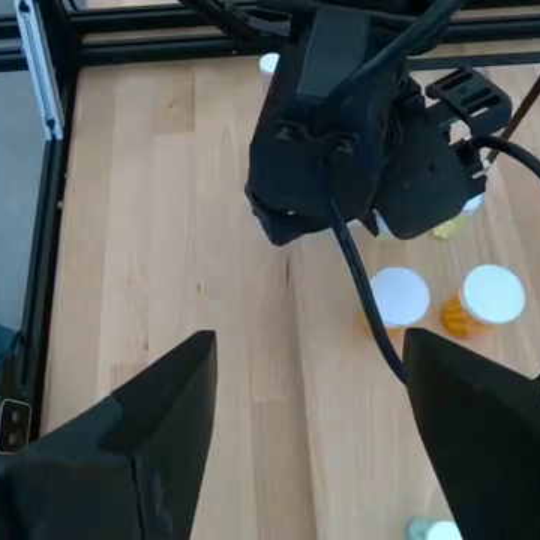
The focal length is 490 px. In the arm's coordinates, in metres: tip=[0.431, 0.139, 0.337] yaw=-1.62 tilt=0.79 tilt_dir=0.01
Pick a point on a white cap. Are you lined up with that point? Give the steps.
White cap: pixel (494, 291)
Going straight down, the gripper lands at: (301, 452)
Gap right in the picture ≈ 0.142 m
Gap up in the picture ≈ 0.104 m
Picture right, in the arm's axes = (cos(yaw), sin(yaw)) = (cos(-1.62), sin(-1.62)) = (-0.049, -0.999)
Picture up, in the arm's axes = (-sin(yaw), cos(yaw)) = (0.999, -0.049)
Move = gap right × picture right + gap up × picture up = 0.142 × (-0.049, -0.999) + 0.104 × (0.999, -0.049) = (0.097, -0.147) m
Target = tip + move = (0.431, 0.139) + (0.097, -0.147) = (0.528, -0.008) m
Distance to move = √(0.097² + (-0.147)²) = 0.176 m
Lined up (within 0.02 m)? 0.176 ≥ 0.02, so no
